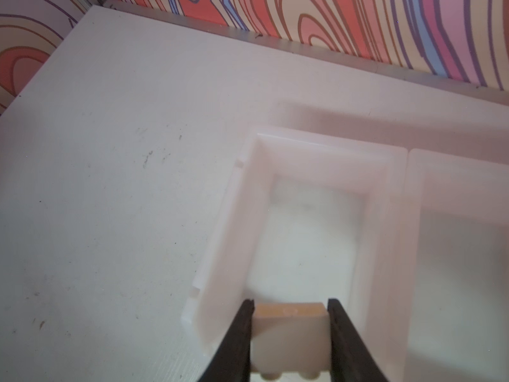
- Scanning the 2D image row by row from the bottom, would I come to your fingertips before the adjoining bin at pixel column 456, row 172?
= yep
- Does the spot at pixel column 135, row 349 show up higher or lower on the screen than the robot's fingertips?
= lower
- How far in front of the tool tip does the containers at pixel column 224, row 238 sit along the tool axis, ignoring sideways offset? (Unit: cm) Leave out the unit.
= 6.1
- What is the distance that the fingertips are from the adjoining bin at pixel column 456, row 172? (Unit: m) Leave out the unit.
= 0.135
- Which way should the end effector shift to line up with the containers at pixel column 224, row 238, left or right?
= left
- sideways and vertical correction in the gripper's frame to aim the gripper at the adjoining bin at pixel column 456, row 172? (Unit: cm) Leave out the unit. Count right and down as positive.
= (11.3, -3.5)
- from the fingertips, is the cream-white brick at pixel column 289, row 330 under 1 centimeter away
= nope
